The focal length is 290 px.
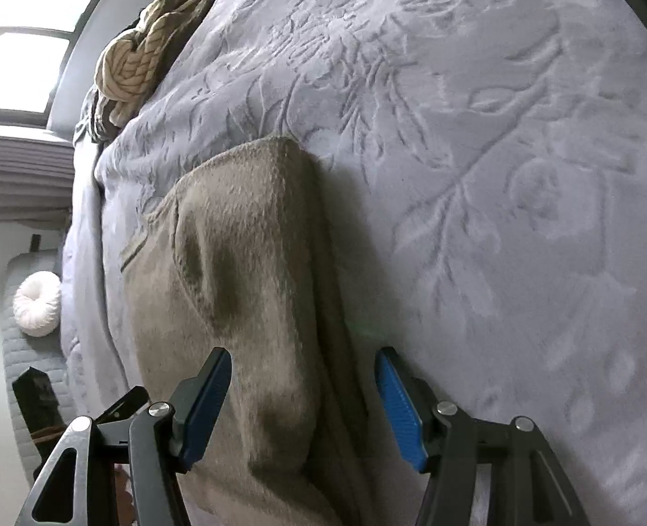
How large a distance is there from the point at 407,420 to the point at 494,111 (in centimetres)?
11.4

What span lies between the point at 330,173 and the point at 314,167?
0.012 m

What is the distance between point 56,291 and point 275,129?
1619 mm

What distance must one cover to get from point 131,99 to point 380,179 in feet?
1.625

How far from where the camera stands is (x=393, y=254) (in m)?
0.114

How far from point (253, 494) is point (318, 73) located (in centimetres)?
24.5

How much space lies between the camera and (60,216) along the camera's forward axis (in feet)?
4.821

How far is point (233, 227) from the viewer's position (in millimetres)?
136

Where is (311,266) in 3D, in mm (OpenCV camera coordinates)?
(-5, 1, 129)

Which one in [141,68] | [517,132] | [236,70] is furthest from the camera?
[141,68]

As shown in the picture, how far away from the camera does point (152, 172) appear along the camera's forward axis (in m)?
0.263

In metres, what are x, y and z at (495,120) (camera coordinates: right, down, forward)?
(0.066, -0.055, 0.085)

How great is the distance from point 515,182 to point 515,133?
1.9 cm

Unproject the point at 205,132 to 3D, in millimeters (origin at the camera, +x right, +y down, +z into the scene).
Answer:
(-91, -105, 197)

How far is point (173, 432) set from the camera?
64mm

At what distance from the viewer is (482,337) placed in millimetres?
90

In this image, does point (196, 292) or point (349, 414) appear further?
point (196, 292)

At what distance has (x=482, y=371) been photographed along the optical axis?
0.287ft

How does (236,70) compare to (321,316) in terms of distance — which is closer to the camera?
(321,316)

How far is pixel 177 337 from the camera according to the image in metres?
0.178

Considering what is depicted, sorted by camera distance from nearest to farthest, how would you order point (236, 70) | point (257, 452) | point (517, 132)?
point (517, 132) → point (257, 452) → point (236, 70)

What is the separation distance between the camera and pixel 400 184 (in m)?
0.112

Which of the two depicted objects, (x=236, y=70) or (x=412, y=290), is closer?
(x=412, y=290)
